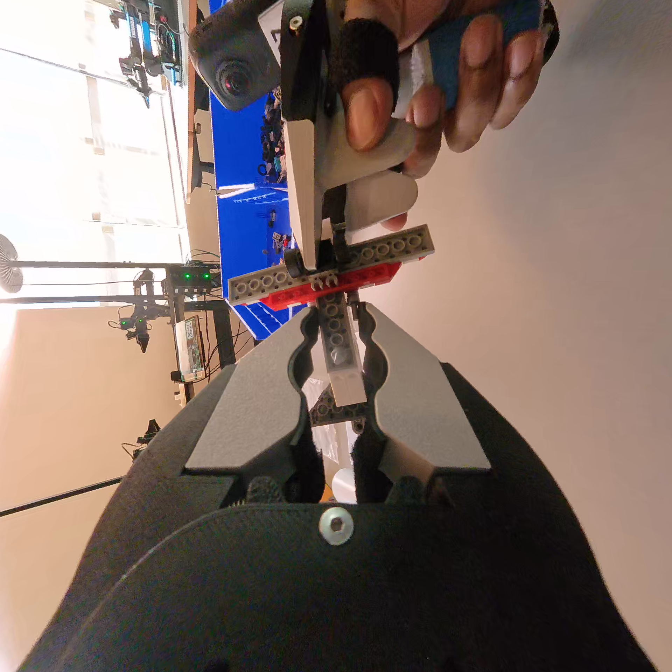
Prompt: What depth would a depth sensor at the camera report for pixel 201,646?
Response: 0.04 m

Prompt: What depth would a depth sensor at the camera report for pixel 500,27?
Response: 0.12 m

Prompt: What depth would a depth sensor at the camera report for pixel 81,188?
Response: 2.45 m

